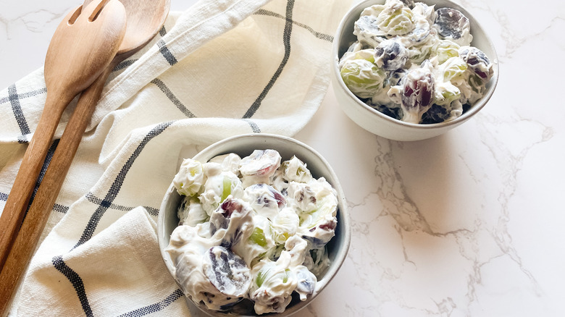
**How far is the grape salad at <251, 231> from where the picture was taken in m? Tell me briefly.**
0.426m, roughly.

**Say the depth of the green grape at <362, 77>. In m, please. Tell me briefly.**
Estimated at 0.477m.

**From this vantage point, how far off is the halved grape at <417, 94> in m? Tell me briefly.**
0.464m from the camera.

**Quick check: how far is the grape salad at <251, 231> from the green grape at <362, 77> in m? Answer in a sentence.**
It's about 0.120m.

